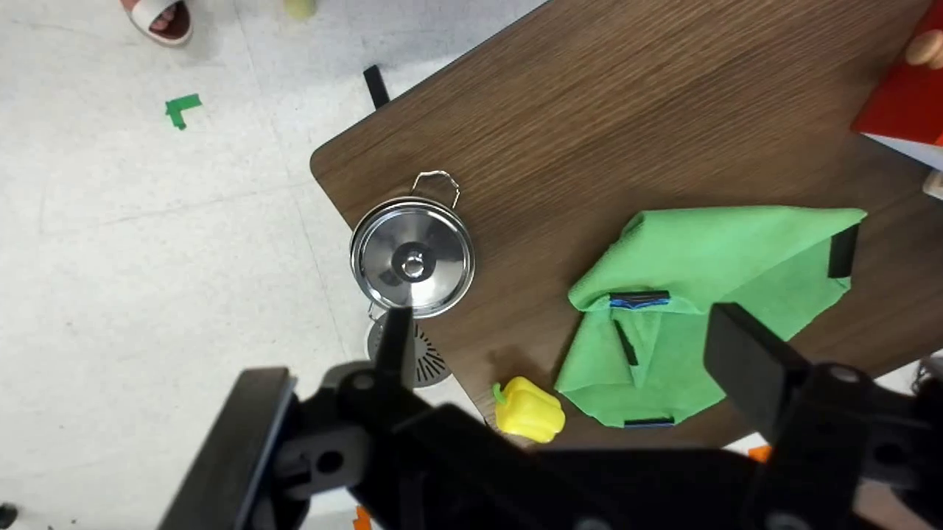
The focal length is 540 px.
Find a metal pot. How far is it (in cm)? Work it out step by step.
Pixel: (410, 241)
Edge pixels: (398, 197), (425, 317)
Size in the image = sqrt((425 - 398)^2 + (317 - 197)^2) = 123 px
Real size: about 9.5 cm
Distance = focal length * real size / size in the image = 540 * 9.5 / 123 = 41.7 cm
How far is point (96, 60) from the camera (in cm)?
102.7
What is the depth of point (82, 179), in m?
1.101
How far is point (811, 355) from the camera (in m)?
0.494
